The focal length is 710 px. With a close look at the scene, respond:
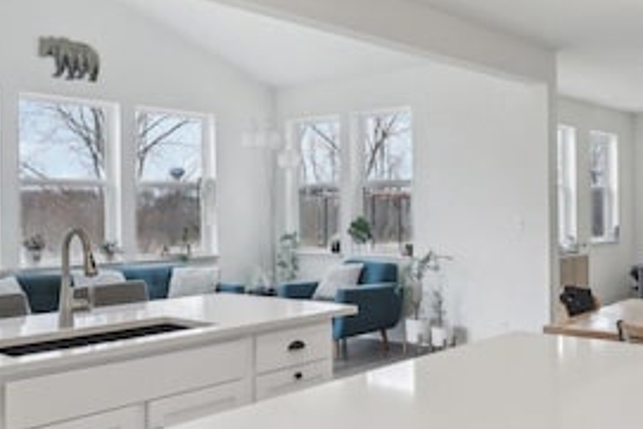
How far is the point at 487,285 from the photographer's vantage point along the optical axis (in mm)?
6424

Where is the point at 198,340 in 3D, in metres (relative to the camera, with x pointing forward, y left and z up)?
(2.87, 0.43, -0.47)

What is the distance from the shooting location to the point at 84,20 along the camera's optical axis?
7.47 m

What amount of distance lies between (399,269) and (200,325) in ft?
14.1

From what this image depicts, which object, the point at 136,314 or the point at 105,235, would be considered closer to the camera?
the point at 136,314

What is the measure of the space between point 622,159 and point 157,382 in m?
8.21

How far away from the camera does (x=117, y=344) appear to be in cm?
268

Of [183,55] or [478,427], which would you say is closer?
[478,427]

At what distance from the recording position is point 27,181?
7.18 meters

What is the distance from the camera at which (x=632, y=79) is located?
270 inches

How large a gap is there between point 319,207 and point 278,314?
522cm

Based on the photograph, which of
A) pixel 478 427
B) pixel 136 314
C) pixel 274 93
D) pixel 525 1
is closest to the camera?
pixel 478 427

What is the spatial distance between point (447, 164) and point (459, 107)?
1.85 ft

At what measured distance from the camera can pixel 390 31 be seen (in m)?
4.43

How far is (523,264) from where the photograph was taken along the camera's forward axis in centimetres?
609

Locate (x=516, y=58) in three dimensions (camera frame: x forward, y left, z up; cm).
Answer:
(539, -152, 122)

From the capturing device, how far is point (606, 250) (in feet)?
29.2

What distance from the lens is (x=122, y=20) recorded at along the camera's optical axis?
7746 millimetres

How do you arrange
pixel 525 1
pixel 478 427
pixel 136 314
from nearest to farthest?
pixel 478 427 < pixel 136 314 < pixel 525 1

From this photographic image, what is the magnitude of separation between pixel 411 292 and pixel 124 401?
4.75 metres

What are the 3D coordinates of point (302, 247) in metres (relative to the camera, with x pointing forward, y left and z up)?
(8.62, 0.16, -0.39)

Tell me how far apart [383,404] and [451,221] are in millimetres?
5233
